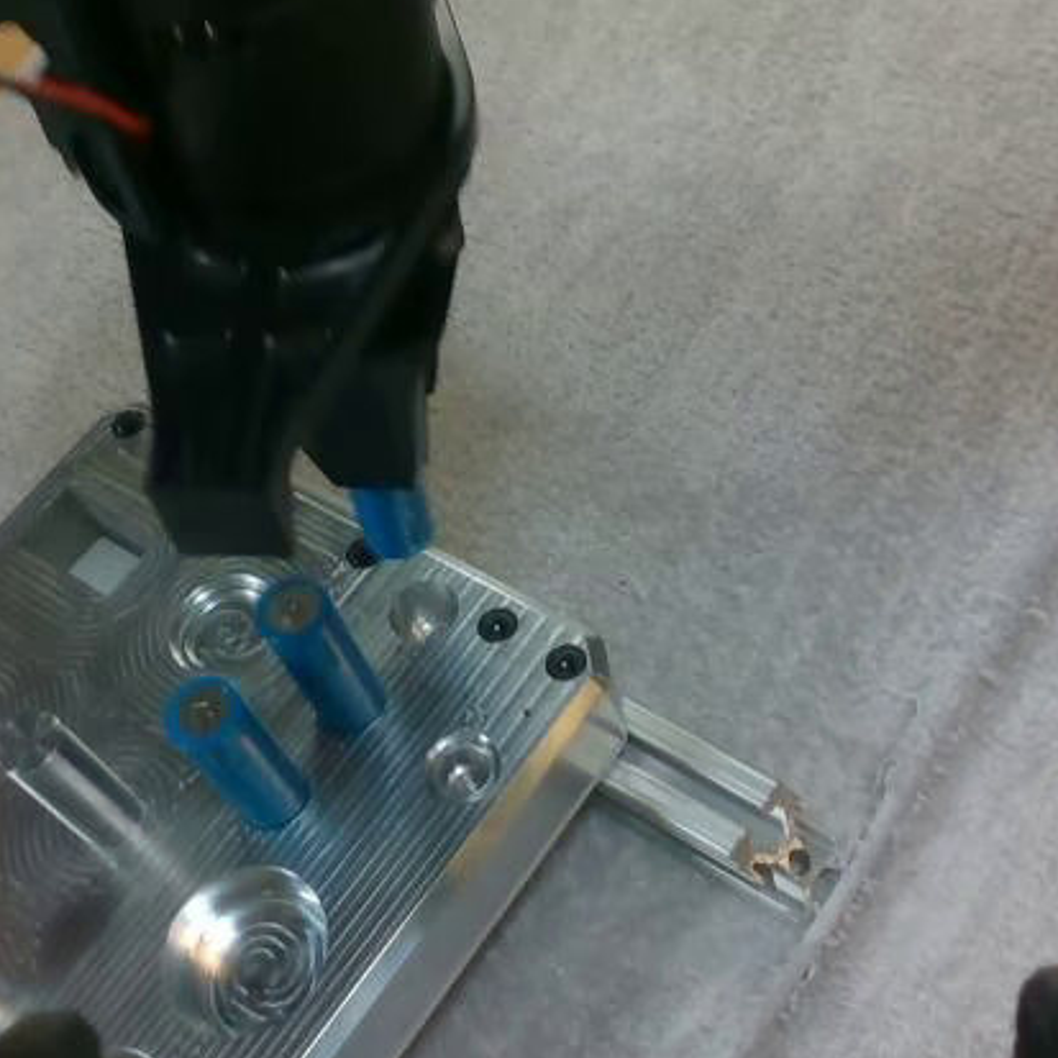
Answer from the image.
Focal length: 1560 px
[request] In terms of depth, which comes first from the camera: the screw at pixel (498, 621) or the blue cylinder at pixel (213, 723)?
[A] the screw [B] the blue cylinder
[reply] [B]
